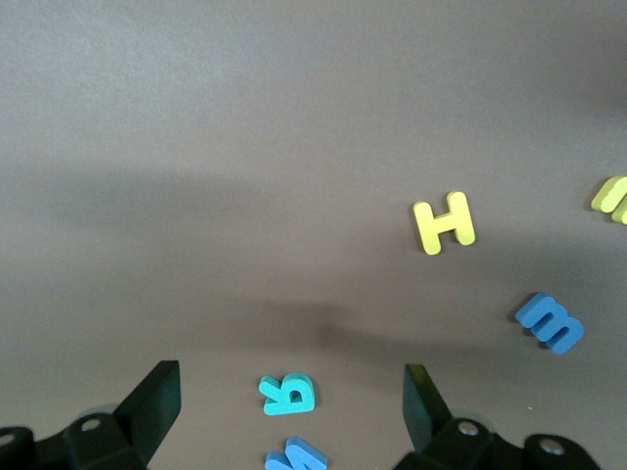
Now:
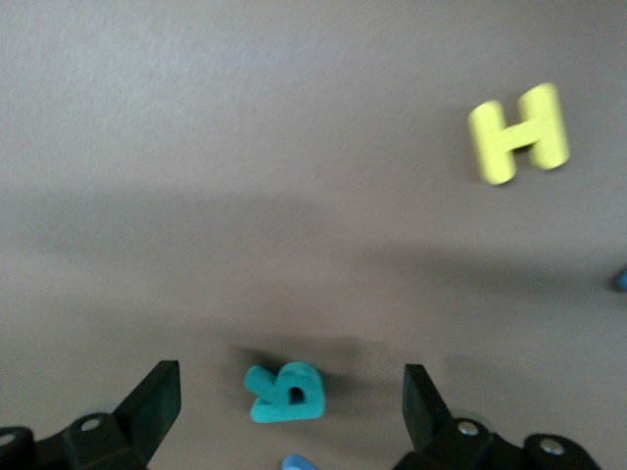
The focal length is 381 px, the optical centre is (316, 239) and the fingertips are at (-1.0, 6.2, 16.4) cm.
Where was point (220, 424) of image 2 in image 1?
[241, 416]
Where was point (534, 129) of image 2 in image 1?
[453, 220]
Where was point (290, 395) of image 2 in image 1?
[291, 396]
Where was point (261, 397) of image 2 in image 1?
[270, 397]
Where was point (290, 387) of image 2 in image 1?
[291, 390]
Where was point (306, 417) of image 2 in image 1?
[302, 411]
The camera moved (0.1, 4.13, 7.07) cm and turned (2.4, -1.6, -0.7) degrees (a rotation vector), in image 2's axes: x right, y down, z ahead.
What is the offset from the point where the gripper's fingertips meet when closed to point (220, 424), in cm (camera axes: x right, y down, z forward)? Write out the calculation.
Match in image 1: (241, 416)
Lens distortion: small
With the camera's turn undone = (241, 416) rotated by (-2.4, 1.6, 0.7) degrees = (248, 434)
Shift in x = 248 - 220 = 28 px
Pixels from centre = 248 - 316 = -68 px
Depth = (focal length * move right - pixels from centre * move ahead) / shift = (381 * 0.1 - (-68) * 7.07) / 28 = (38.1 - (-480.76)) / 28 = 518.86 / 28 = 18.5 cm
Right of the camera = (x - centre x) * depth / focal length = (220 - 316) * 18.5 / 381 = -4.7 cm
Down from the camera = (y - centre y) * depth / focal length = (424 - 239) * 18.5 / 381 = 9.0 cm
From the fingertips = (right, down, depth) - fingertips = (-4.7, 9.0, 18.5) - (-1.0, 6.2, 16.4) = (-3.7, 2.8, 2.1) cm
Between the fingers? no
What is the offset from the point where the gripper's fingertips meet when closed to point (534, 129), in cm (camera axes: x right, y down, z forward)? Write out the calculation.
Match in image 1: (453, 220)
Lens distortion: small
With the camera's turn undone = (453, 220) rotated by (-2.4, 1.6, 0.7) degrees = (465, 238)
Shift in y = 238 - 129 = 109 px
Pixels from centre = 238 - 239 = -1 px
Depth = (focal length * move down - pixels from centre * move ahead) / shift = (381 * 4.13 - (-1) * 7.07) / 109 = (1573.53 - (-7.07)) / 109 = 1580.6 / 109 = 14.5 cm
Right of the camera = (x - centre x) * depth / focal length = (534 - 316) * 14.5 / 381 = 8.3 cm
Down from the camera = (y - centre y) * depth / focal length = (129 - 239) * 14.5 / 381 = -4.2 cm
From the fingertips = (right, down, depth) - fingertips = (8.3, -4.2, 14.5) - (-1.0, 6.2, 16.4) = (9.3, -10.4, -1.9) cm
Between the fingers? no
